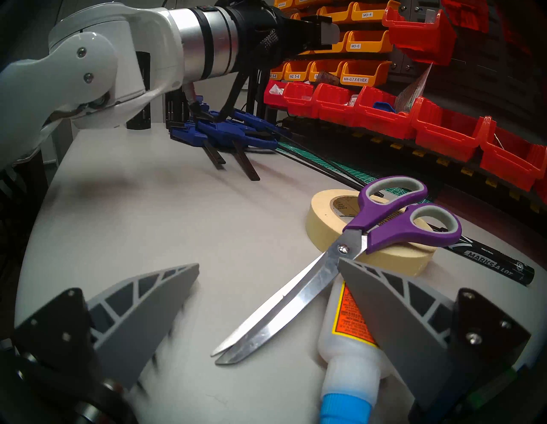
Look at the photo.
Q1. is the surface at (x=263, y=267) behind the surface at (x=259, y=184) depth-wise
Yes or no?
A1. no

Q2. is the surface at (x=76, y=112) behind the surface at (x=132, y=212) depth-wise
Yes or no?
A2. no

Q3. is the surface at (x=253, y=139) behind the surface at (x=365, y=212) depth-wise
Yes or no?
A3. yes

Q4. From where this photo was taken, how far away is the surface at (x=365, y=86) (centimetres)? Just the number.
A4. 33.9

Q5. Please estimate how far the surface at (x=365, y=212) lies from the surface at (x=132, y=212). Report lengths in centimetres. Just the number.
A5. 19.6

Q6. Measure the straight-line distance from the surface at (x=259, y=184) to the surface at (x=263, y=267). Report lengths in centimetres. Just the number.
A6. 15.4

